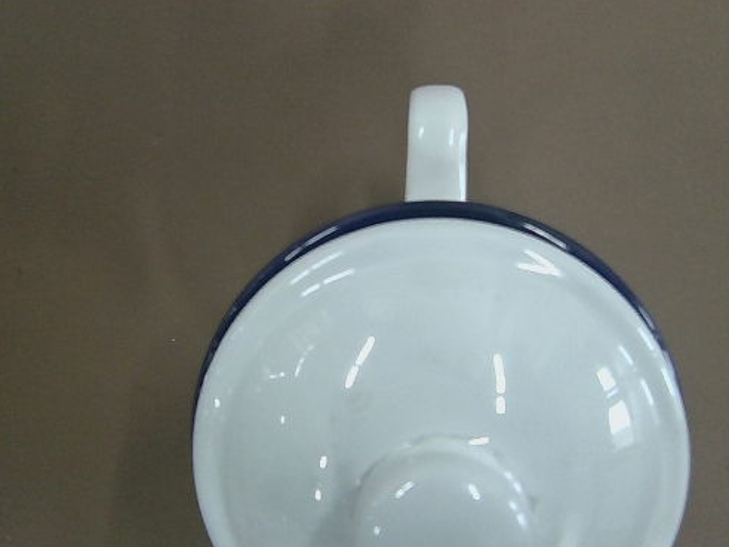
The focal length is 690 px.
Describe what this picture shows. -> A white enamel-style mug with a dark blue rim and a white lid is seen from above on a plain brown surface.
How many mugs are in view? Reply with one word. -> One
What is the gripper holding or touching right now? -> No gripper is visible in the photo, and nothing is seen being held or touched.
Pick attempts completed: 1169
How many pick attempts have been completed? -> 1169 pick attempts have been completed.
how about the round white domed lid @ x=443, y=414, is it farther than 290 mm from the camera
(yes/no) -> no
